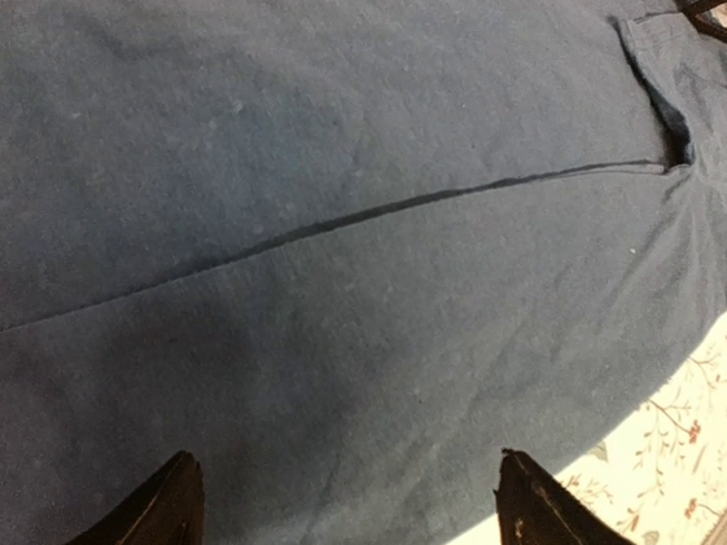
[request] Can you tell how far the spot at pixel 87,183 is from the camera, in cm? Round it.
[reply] about 10cm
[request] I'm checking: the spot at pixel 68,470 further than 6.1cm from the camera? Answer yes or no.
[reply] yes
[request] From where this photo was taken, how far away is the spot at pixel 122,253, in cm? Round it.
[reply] about 11cm
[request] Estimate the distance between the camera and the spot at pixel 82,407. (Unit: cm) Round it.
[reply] about 10cm
